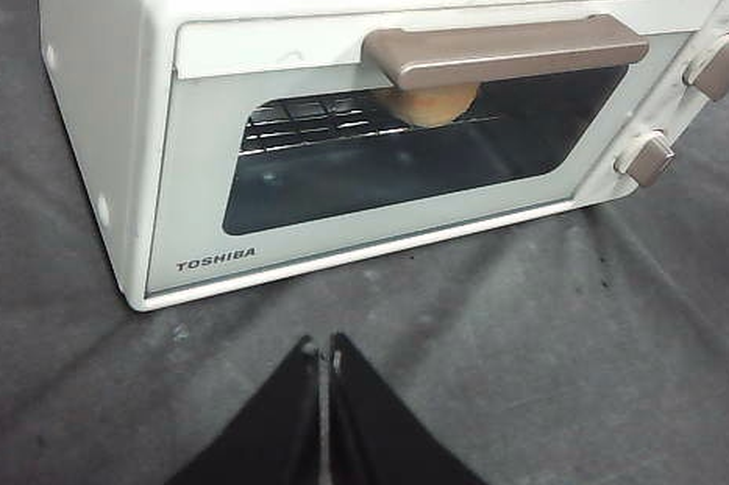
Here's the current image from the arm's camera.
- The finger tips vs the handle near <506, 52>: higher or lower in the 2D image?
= Lower.
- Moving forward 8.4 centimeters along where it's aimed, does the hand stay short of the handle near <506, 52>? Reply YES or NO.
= YES.
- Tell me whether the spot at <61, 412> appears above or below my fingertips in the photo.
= Below.
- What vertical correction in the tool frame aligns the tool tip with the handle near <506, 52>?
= 2.3 centimeters up.
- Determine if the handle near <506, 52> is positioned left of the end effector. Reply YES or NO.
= NO.
